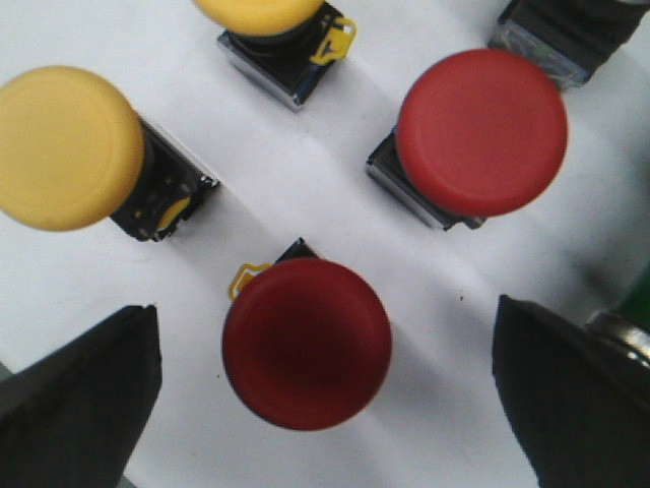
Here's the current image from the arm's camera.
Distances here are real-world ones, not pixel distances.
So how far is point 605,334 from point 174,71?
0.165 meters or so.
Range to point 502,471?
The camera is 0.181 meters from point 502,471.
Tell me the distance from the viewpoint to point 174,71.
The camera is 0.189 meters from point 174,71.
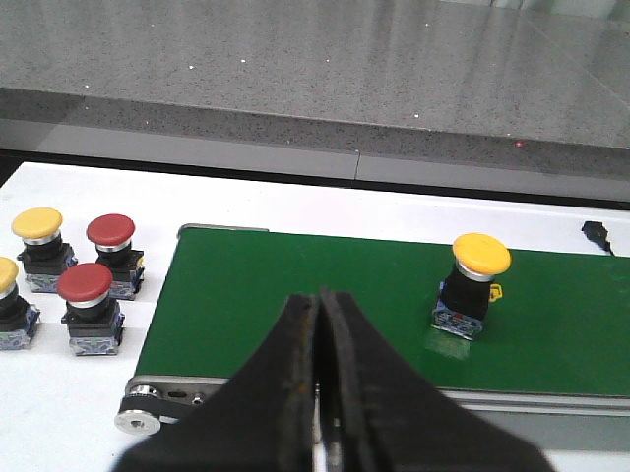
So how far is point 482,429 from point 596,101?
0.749 meters or so.
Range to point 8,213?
The camera is 0.521 meters from point 8,213.
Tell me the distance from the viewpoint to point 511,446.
The camera is 0.059 meters from point 511,446.
